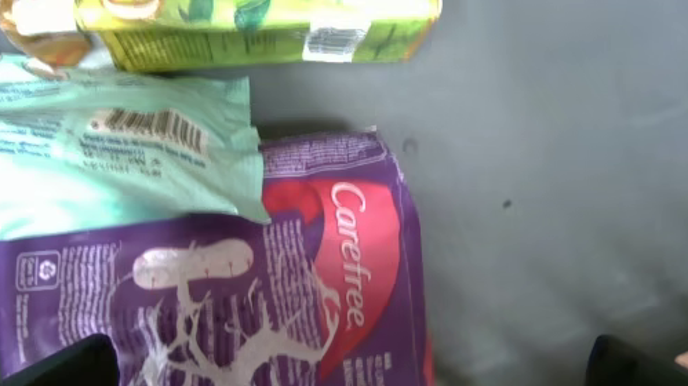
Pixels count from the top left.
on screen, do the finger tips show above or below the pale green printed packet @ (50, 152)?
In the picture, the finger tips are below the pale green printed packet @ (50, 152).

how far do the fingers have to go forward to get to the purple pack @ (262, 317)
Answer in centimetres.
Still 1.9 centimetres.

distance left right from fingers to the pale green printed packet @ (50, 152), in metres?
Looks like 0.067 metres left.

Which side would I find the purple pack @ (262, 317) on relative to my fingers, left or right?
Pretty sure it's left.

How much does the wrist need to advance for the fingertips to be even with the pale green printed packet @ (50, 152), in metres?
0.026 metres along the approach axis.

